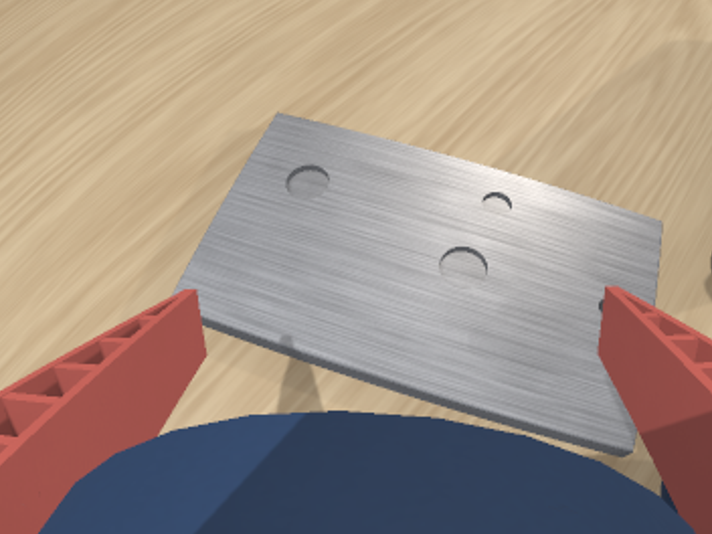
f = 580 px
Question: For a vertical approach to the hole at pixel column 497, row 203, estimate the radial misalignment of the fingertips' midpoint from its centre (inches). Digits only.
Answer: 3

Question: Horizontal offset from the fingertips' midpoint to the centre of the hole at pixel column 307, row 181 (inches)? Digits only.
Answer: 3

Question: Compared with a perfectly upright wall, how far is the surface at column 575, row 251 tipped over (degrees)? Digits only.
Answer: 90

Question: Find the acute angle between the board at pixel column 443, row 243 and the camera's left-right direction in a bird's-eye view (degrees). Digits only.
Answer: 20

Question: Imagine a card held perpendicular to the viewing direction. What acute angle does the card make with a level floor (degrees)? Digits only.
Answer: 29

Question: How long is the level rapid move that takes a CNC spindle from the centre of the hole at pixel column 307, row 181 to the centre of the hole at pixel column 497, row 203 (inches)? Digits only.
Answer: 3

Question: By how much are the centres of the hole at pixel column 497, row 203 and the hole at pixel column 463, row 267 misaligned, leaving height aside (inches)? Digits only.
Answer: 1

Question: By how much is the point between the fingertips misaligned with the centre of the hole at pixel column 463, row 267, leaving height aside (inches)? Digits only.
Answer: 2

